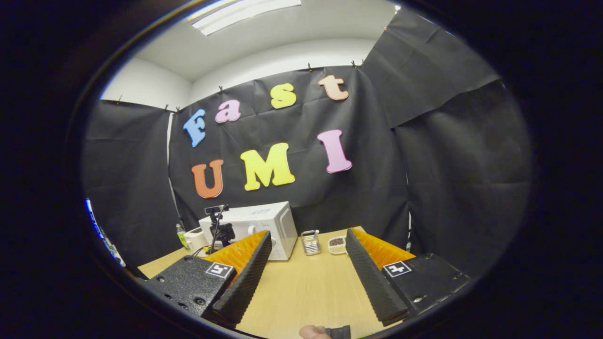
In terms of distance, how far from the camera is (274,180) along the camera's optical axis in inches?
37.76

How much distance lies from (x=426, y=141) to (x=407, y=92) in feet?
1.07

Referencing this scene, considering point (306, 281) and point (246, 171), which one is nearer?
point (306, 281)

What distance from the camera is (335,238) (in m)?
0.69

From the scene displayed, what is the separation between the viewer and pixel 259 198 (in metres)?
0.95

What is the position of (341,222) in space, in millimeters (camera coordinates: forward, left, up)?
(914, -253, -372)

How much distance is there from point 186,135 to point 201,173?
1.476ft

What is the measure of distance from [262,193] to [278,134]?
0.45 meters

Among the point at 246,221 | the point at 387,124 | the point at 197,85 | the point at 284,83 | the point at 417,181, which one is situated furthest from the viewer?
the point at 197,85

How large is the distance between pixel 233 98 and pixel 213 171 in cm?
68.7

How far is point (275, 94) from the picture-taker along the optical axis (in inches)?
39.19

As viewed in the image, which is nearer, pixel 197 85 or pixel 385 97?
pixel 385 97

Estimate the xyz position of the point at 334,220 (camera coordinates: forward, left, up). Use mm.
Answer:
(917, -203, -351)

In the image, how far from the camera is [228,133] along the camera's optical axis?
39.74 inches

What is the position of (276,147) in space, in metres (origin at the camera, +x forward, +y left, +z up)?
(0.983, 0.173, 0.184)

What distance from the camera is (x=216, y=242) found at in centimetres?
40.1

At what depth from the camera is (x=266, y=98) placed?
100.0cm

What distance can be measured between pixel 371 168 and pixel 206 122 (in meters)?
1.33

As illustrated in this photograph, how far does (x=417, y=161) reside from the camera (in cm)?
72.1

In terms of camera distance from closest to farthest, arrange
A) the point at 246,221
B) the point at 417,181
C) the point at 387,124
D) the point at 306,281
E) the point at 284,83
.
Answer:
1. the point at 306,281
2. the point at 246,221
3. the point at 417,181
4. the point at 387,124
5. the point at 284,83

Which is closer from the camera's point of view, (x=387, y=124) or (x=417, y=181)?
(x=417, y=181)

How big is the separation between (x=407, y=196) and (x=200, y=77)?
3.01 meters

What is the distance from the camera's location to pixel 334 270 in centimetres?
43.4
